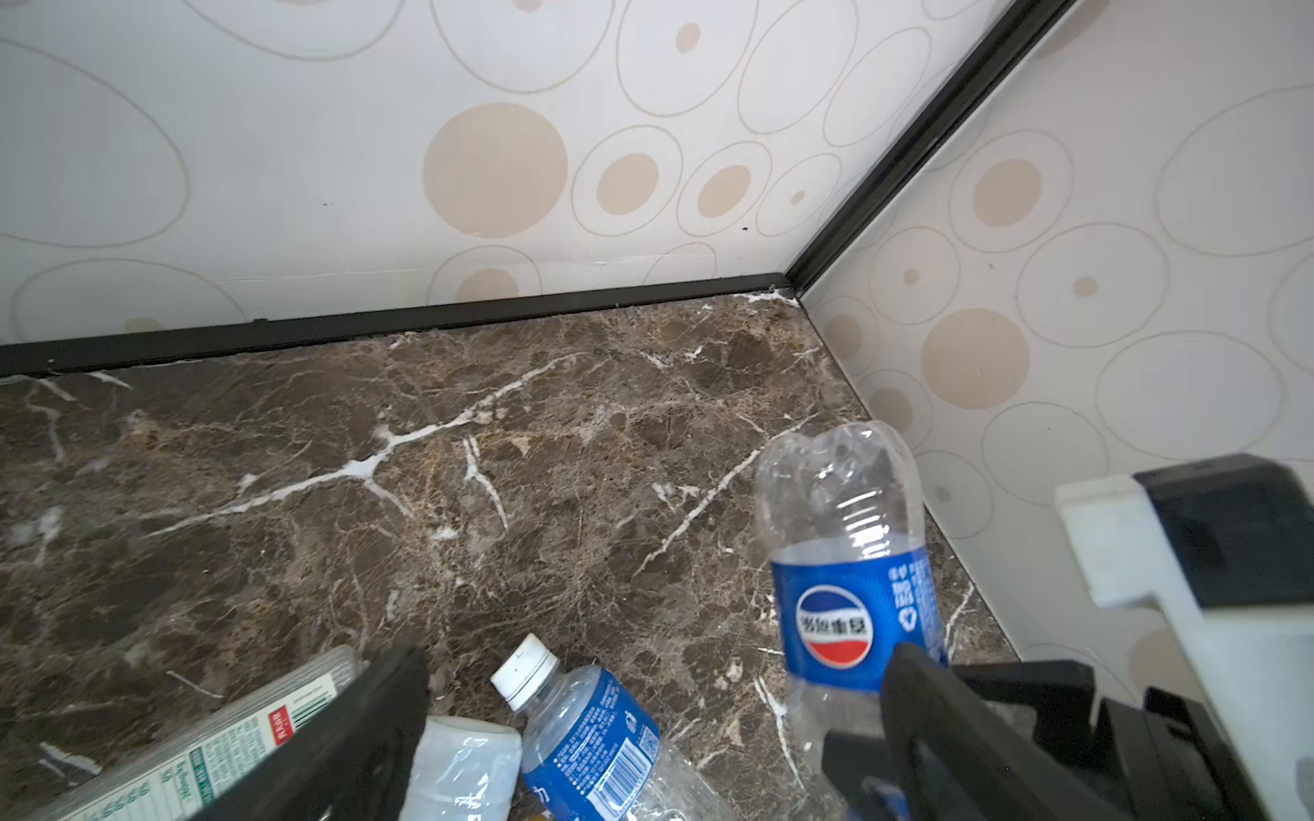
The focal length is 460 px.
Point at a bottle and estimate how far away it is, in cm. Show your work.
Position in the image: (842, 525)
Endpoints: (778, 606), (932, 581)
Size in the image = √((932 − 778)² + (606 − 581)²) = 156 px
Physical size ≈ 5.6 cm
Distance from the camera = focal length × physical size ÷ size in the image = 460 × 5.6 ÷ 156 = 16.5 cm
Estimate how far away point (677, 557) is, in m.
0.361
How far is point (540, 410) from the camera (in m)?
0.371
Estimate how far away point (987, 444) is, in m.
0.511
